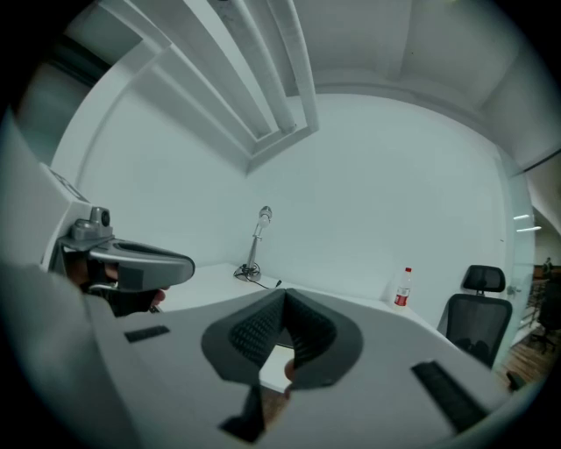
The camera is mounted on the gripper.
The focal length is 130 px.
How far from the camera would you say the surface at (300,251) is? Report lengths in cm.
around 79.0 cm

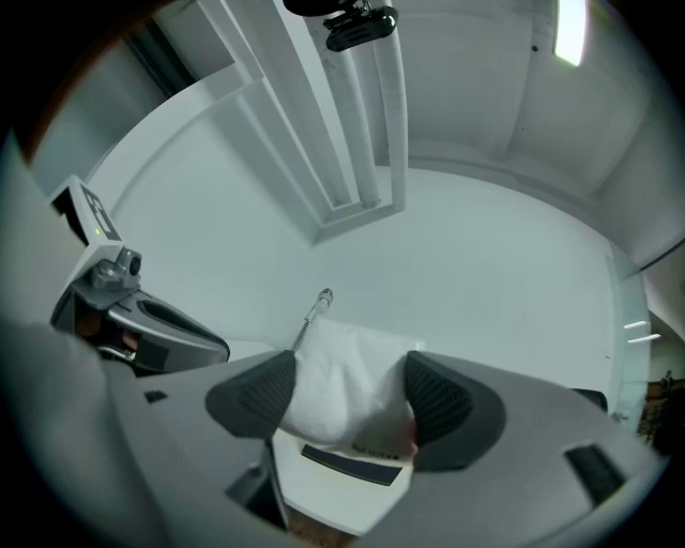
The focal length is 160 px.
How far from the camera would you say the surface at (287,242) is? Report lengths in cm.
around 90.2 cm

